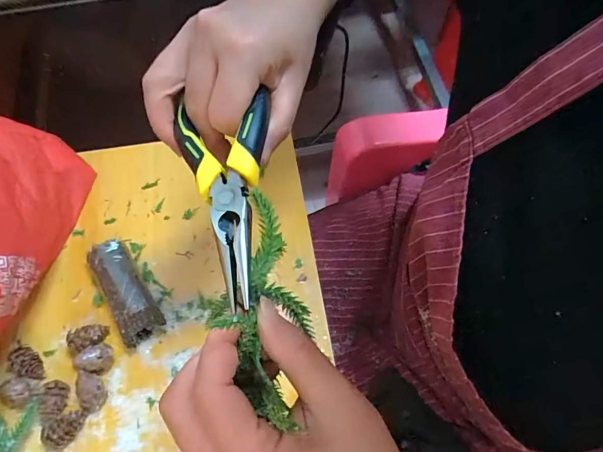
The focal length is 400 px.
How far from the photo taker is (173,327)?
0.39 meters

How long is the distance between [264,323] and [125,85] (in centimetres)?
70.4

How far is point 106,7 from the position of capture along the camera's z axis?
55.3 centimetres

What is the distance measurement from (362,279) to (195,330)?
197mm

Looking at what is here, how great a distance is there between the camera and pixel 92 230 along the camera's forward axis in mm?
436

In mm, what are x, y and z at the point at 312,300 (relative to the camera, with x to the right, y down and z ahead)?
(11, 74, 393)

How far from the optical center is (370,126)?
501 millimetres

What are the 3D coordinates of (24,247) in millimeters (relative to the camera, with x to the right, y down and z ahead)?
(-244, 19, 349)

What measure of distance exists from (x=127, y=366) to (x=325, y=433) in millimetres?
276

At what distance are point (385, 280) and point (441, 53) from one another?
0.84 meters

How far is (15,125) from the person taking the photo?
16.57 inches

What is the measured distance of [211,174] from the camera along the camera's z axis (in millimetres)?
204

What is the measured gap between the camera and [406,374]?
424 mm

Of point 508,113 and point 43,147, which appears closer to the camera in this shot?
point 508,113

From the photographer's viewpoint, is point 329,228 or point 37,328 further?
point 329,228

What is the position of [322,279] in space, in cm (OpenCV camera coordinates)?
(2.5, 6.3, 47.0)

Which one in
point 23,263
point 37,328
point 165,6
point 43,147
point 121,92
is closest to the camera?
point 23,263

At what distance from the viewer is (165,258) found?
420mm

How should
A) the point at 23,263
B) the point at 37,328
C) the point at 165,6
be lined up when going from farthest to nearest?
1. the point at 165,6
2. the point at 37,328
3. the point at 23,263

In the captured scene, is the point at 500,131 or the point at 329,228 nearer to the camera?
the point at 500,131

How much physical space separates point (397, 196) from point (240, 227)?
1.148ft

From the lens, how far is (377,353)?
45.2 centimetres

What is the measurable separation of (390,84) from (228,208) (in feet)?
3.89
